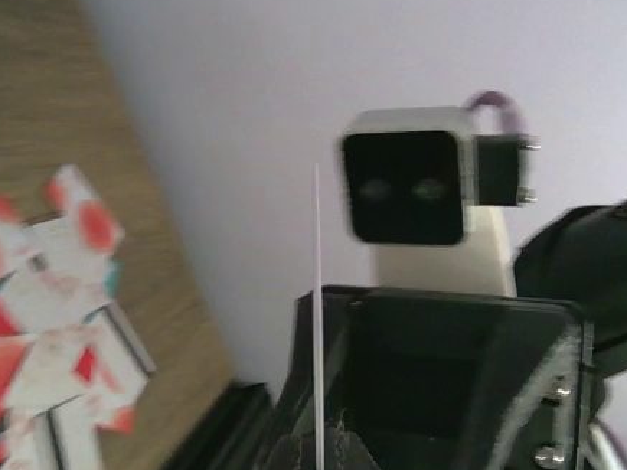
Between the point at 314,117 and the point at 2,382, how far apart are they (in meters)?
0.418

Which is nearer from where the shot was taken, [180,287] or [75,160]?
[75,160]

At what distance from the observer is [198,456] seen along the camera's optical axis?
57.2 cm

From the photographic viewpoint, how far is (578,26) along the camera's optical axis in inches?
22.42

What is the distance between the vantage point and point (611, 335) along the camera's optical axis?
247 mm

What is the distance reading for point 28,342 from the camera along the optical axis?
412 mm

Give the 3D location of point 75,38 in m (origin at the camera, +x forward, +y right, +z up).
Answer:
(0.596, -0.248, 0.205)

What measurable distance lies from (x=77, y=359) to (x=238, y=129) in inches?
13.12

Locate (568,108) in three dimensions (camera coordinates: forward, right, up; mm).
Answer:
(589, 266, 131)

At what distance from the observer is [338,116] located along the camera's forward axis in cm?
64.5

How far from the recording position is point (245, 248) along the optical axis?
709mm

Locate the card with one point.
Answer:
(317, 284)

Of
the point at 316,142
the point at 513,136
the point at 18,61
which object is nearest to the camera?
the point at 513,136

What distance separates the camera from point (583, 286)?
24.0cm

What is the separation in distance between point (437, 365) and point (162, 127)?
0.586m

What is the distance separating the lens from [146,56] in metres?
0.684

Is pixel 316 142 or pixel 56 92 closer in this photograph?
pixel 56 92

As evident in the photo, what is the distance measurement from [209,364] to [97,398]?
196 mm
